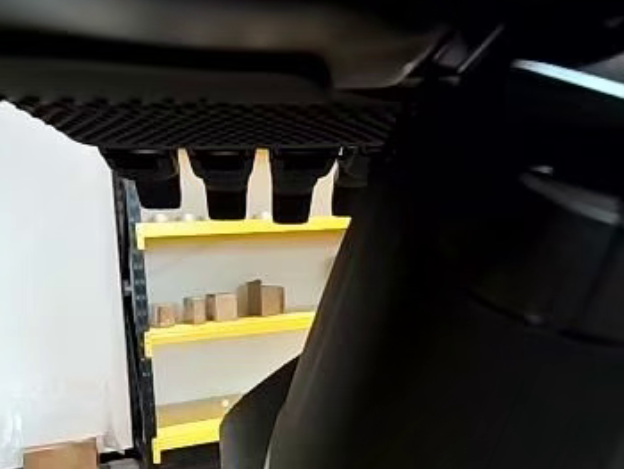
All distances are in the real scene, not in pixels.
<question>How far does the point at (587,111) sit from the point at (553,257)?</question>
<answer>Around 1.7 cm, point to point.</answer>
<question>How far away from the viewer does the point at (375,403) sit?</question>
<answer>Approximately 8.1 cm.</answer>
<question>Is distance camera to the point at (423,466) smaller than 10 cm? (yes/no)</question>
<answer>Yes.</answer>
<question>Taking 3.3 cm as the threshold, is the point at (587,111) beyond it from the camera? (yes/no)</question>
<answer>Yes.</answer>
<question>How far does the point at (553,257) lie from the point of view of this shot?</question>
<answer>I'd say 6.7 cm.</answer>
<question>What depth would a depth sensor at the camera report for the point at (617,419)?</question>
<answer>Maybe 7.6 cm.</answer>
